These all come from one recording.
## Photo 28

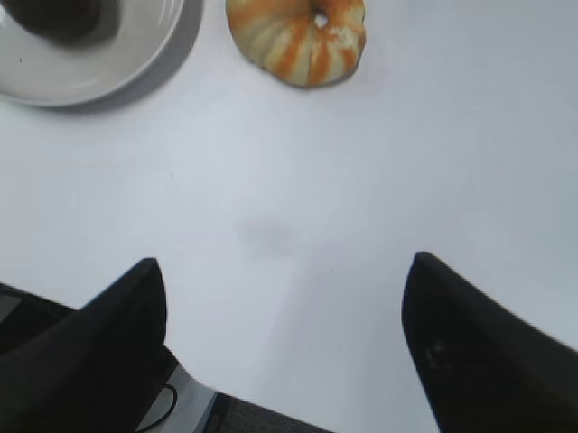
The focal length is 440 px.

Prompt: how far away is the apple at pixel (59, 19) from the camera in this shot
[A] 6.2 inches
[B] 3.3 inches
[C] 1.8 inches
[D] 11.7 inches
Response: D

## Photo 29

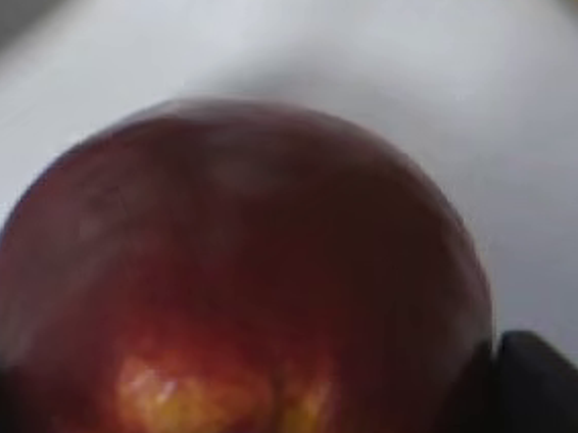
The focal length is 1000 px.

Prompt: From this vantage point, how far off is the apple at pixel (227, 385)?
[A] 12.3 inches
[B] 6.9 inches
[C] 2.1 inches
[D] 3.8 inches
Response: D

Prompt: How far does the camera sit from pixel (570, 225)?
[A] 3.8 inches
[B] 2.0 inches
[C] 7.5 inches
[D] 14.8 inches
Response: C

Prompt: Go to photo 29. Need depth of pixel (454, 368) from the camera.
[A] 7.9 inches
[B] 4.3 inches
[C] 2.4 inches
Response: B

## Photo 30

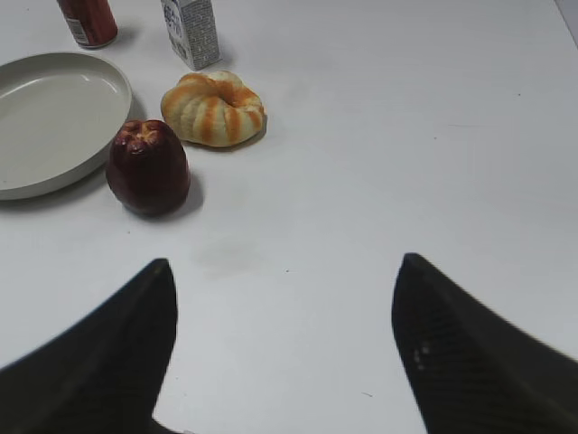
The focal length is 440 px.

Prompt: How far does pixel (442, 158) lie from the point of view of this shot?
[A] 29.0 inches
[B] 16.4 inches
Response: B

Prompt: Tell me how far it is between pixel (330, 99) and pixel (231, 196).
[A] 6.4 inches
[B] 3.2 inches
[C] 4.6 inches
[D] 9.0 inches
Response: A

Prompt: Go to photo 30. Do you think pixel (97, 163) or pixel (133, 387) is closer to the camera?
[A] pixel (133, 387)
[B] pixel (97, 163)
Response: A

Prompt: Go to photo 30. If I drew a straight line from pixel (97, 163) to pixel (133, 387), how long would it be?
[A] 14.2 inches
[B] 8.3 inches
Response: A

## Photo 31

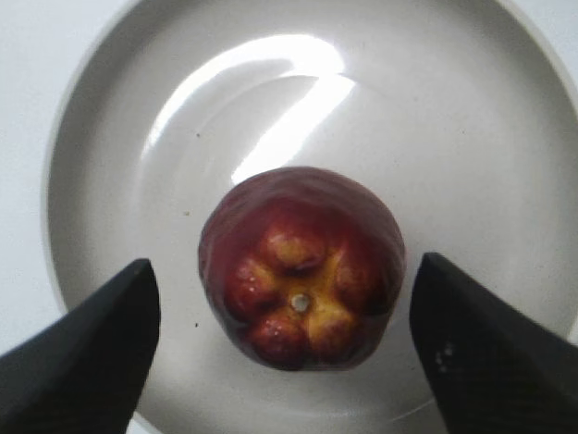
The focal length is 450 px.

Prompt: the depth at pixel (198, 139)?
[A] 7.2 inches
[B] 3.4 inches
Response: A

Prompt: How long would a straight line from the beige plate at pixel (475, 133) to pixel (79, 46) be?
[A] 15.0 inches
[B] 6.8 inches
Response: B

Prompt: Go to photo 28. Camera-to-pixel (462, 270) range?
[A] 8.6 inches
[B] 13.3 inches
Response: B

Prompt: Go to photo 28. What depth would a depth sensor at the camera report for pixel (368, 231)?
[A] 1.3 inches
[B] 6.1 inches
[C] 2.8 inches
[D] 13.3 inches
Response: D

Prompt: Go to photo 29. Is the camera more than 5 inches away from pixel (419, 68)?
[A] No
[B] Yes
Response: B

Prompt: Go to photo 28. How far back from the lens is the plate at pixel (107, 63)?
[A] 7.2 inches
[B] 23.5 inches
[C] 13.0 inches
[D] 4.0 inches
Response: C

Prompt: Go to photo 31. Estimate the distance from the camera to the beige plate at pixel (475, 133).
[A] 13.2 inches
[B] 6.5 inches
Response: B

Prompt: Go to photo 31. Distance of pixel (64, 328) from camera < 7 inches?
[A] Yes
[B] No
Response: A

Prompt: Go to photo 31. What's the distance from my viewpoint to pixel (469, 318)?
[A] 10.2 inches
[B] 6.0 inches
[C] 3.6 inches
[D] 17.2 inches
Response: C

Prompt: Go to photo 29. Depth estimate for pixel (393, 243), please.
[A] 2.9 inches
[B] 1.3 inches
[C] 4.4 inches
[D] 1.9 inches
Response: C

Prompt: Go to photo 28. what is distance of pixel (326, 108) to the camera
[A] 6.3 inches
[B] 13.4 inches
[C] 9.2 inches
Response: B

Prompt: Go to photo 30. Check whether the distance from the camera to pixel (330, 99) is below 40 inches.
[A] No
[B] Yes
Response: B

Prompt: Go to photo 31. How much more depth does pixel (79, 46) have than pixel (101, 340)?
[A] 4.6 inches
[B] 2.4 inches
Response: A

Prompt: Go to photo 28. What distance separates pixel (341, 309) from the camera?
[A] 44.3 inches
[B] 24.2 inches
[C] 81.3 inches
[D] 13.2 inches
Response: D

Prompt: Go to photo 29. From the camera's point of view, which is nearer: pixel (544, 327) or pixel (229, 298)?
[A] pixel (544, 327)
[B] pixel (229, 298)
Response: B

